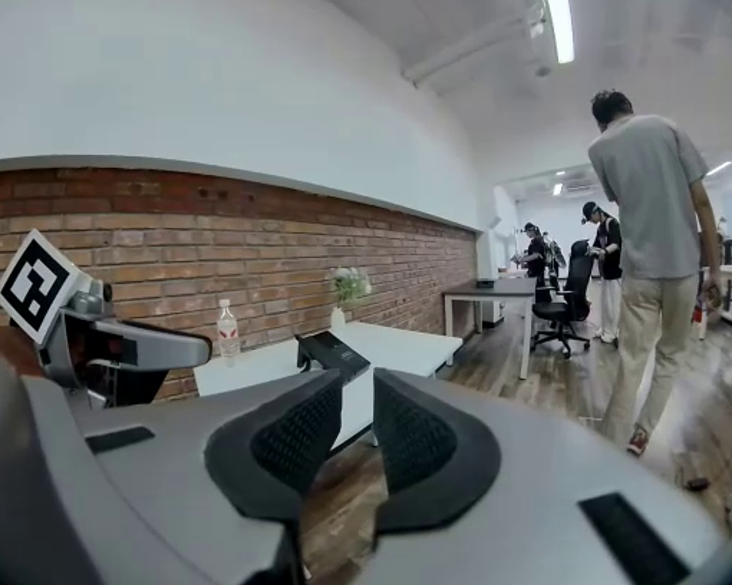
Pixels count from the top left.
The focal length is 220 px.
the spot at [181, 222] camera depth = 601mm
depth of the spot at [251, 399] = 77mm
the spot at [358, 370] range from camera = 593mm
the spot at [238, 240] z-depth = 766mm
